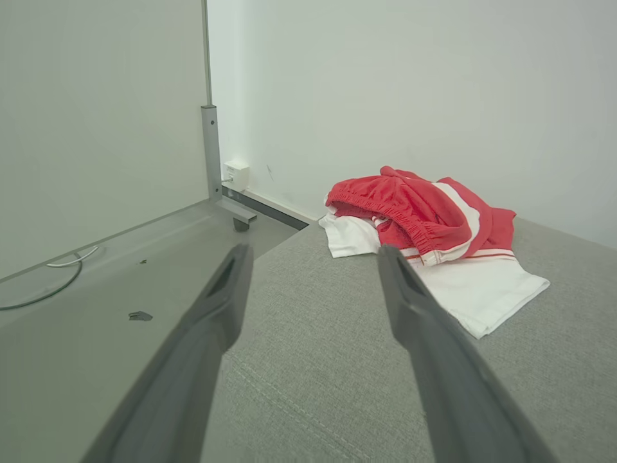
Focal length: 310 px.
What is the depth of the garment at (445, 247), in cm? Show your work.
Physical span ≈ 27.1 cm
Edges: (336, 185), (533, 297)
Apparent span = √((533 − 336)² + (297 − 185)²) = 227 px
Depth = focal length × physical span / apparent span = 310 × 27.1 / 227 = 37.0 cm
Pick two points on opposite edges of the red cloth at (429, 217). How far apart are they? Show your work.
Physical span ≈ 22.4 cm
Edges: (352, 178), (505, 257)
Apparent span = √((505 − 352)² + (257 − 178)²) = 172 px
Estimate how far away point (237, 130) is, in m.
1.057
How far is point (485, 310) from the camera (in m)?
0.305
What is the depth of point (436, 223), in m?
0.336
